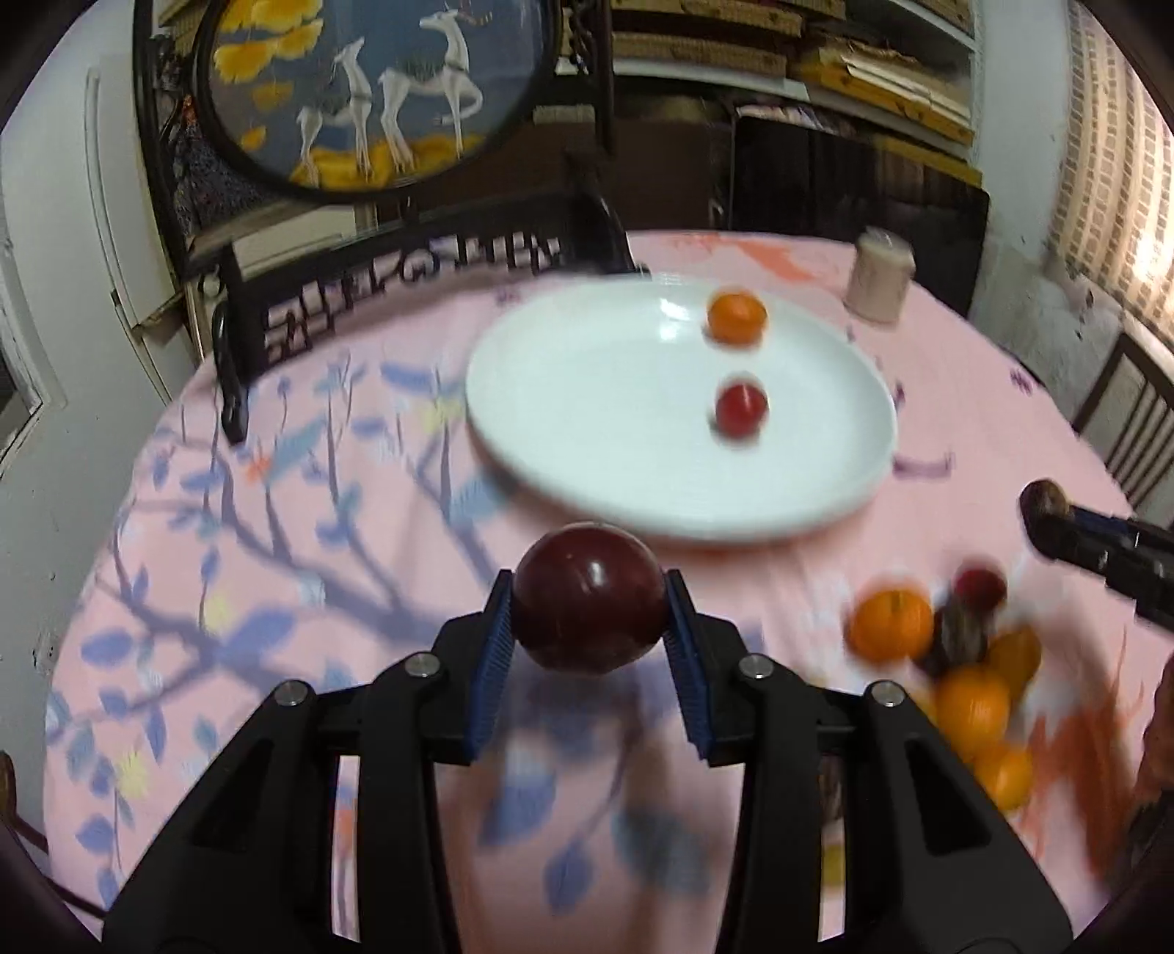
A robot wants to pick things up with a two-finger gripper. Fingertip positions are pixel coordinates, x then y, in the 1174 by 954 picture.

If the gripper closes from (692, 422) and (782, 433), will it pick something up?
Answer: Yes

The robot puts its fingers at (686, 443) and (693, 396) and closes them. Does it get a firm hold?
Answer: No

